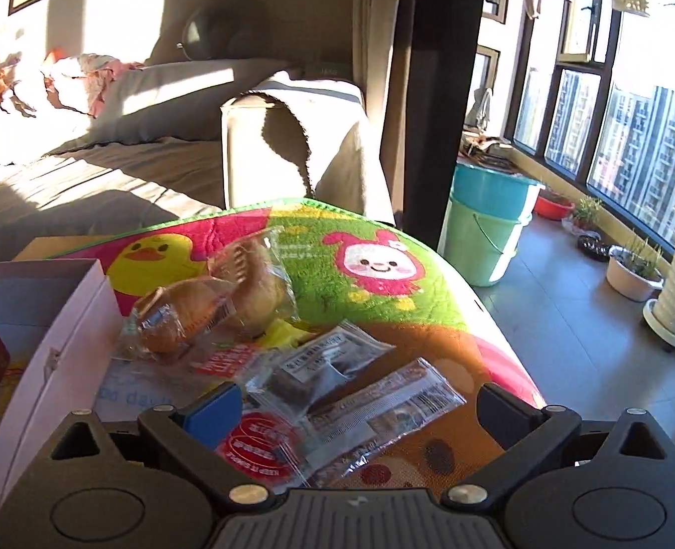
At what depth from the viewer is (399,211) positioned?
1.19 meters

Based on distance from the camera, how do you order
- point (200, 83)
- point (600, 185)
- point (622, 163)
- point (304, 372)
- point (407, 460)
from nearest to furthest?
1. point (407, 460)
2. point (304, 372)
3. point (200, 83)
4. point (622, 163)
5. point (600, 185)

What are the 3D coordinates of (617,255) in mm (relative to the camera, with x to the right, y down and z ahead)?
(1448, -126, 1534)

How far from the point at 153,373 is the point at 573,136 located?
10.728 feet

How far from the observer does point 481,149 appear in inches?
122.08

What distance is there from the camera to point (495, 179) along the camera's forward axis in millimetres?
1169

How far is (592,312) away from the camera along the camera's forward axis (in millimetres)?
1300

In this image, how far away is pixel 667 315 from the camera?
1098 mm

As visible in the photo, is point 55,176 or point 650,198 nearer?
point 55,176

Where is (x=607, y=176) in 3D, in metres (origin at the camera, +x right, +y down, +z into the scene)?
(1.926, -0.746, 2.093)

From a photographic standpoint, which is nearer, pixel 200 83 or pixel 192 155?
pixel 192 155

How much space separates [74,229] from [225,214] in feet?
1.61

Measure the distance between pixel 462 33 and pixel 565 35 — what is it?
2233 millimetres

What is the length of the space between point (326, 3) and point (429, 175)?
75.3 cm

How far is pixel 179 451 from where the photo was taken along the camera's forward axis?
6.7cm

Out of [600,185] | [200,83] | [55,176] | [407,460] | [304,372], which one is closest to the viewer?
[407,460]

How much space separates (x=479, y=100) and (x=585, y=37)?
141.6cm

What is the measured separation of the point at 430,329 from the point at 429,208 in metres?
1.06

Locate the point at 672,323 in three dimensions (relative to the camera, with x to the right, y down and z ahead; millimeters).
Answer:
(1395, 181, 1070)

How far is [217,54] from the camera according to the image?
1.12 m

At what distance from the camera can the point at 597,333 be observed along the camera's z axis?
3.875 ft

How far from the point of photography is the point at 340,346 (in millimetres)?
251

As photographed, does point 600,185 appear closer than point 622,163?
No
